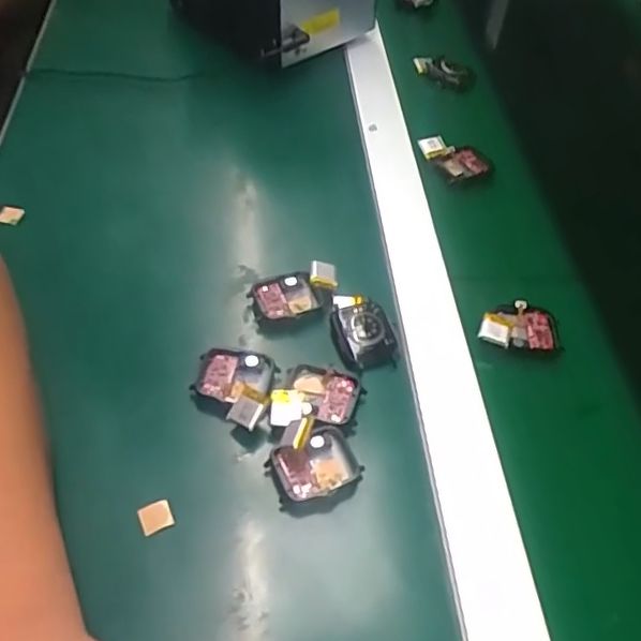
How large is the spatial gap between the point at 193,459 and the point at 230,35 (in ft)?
1.783

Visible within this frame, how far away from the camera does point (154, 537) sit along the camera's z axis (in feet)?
1.089

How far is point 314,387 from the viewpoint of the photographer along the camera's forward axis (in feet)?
1.252

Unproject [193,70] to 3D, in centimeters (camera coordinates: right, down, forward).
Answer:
(-11.6, -22.8, 59.1)

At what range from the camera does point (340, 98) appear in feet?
1.869

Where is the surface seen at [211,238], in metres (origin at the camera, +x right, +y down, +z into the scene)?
(-0.080, -0.060, 0.477)

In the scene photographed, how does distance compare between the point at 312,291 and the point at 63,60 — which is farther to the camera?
the point at 63,60

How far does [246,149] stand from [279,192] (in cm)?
4.9

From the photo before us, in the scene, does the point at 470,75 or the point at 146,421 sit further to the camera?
the point at 470,75

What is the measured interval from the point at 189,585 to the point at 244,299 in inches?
7.26

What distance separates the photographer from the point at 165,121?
1.949 ft

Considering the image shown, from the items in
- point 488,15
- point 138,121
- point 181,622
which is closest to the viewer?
point 181,622

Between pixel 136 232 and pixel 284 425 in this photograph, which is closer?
pixel 284 425

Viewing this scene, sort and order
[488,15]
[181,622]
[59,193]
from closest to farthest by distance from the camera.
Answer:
[181,622], [59,193], [488,15]

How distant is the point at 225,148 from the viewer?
59.7 centimetres

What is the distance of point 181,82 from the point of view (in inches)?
23.30

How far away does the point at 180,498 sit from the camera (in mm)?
346

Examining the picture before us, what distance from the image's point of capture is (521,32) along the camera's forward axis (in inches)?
48.48

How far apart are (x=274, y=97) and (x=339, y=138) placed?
70 mm

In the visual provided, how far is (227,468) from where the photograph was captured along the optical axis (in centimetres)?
35.7

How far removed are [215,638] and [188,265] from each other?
24.7cm

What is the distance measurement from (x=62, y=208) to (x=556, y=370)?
375 mm

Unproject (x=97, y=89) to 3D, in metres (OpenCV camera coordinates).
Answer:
(-0.202, -0.209, 0.588)
